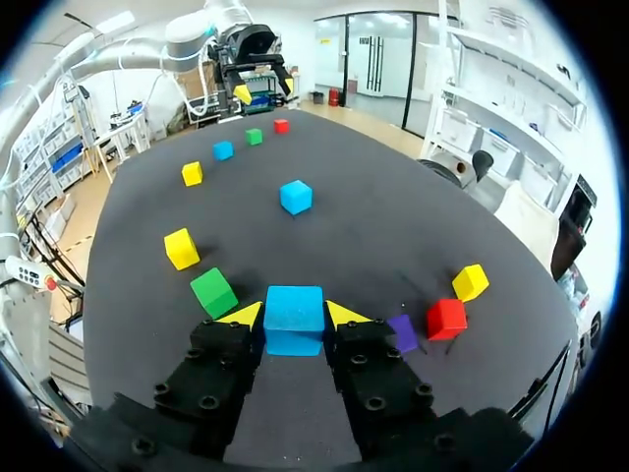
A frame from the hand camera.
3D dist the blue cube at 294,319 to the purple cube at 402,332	3.9 in
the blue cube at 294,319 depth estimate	3.6 in
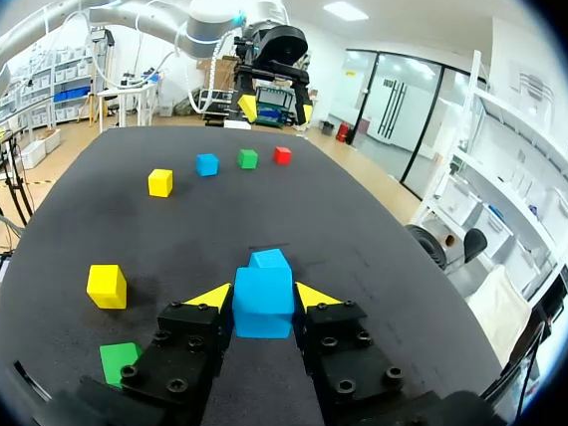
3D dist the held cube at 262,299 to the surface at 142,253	6.8 in
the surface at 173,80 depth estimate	114.7 in
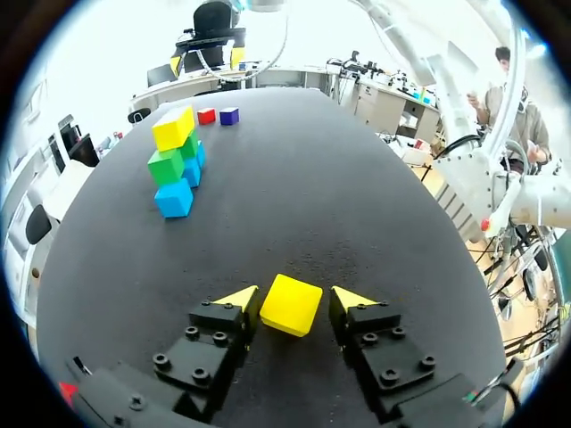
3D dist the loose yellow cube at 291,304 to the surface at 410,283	4.7 in
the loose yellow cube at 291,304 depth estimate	4.0 in
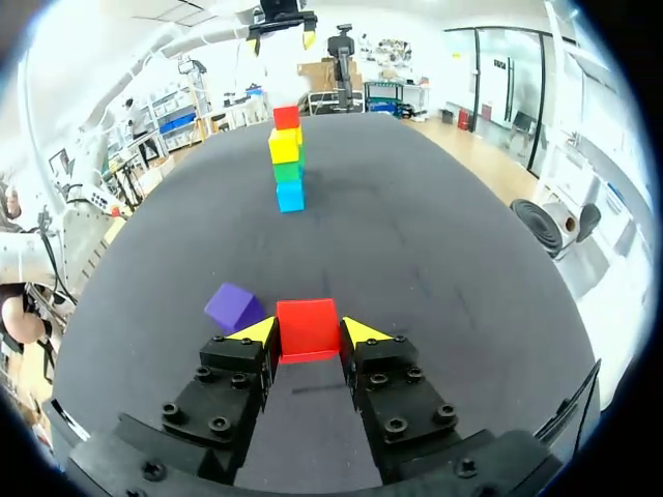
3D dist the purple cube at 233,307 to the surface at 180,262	5.1 in
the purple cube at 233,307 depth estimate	5.5 in
